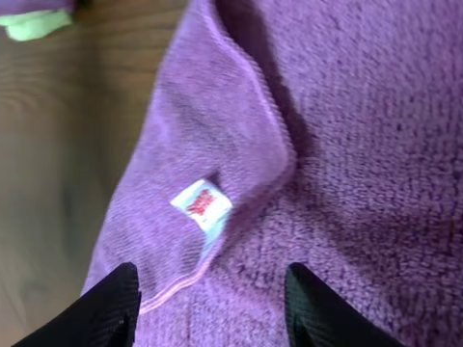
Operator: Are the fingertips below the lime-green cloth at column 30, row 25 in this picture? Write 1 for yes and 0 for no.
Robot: 1
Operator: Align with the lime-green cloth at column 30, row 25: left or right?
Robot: Left
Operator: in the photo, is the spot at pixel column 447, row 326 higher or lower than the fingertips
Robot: Lower
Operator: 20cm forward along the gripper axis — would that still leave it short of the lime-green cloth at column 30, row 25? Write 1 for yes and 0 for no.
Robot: 1
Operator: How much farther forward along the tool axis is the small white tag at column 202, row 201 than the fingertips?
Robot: 2.0in
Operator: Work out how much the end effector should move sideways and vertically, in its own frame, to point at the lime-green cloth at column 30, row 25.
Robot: Left by 6.9in, up by 3.0in
